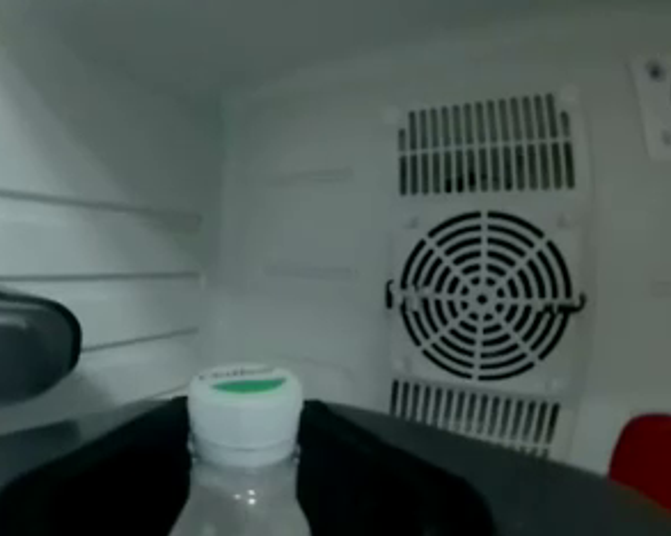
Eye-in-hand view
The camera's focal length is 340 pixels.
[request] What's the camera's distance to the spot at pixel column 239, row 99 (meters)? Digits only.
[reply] 0.226
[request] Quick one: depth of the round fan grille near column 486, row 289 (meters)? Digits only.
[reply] 0.166
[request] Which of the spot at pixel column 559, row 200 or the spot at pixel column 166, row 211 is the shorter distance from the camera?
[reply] spot at pixel column 559, row 200
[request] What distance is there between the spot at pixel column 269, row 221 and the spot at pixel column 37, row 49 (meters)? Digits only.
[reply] 0.172
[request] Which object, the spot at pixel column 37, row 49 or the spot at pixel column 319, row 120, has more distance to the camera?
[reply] spot at pixel column 319, row 120
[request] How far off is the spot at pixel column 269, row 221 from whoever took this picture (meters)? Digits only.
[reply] 0.225
